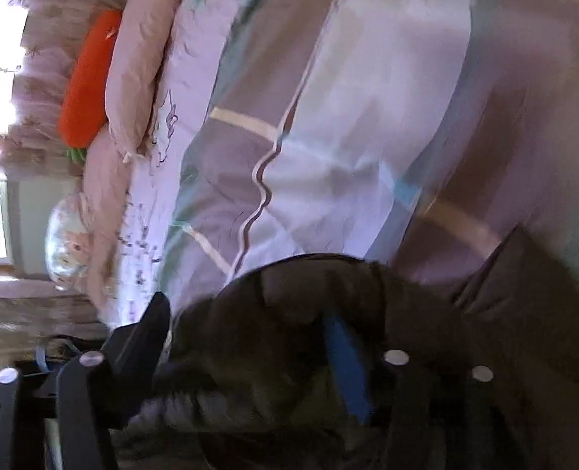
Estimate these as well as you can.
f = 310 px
Given 150 cm, is the orange carrot-shaped plush @ 89,76 nearer the camera than that? yep
Of the two, the bed @ 352,91 and the dark garment @ 302,293, which is closest to the camera? dark garment
Give the depth of the point at 127,91 relative to the camera. In centimetres, please. Just the number. 59.9
Estimate the distance between the camera and the point at 354,35. In centimetres, please. Just the number. 22.5
Estimate how far from the lens the point at 354,193 is. In centimetres, please. Just the number. 23.4
When you look at this photo, can you tell me which of the two, the point at 323,122 or the point at 295,379, is positioned farther away from the camera that took it? point at 323,122
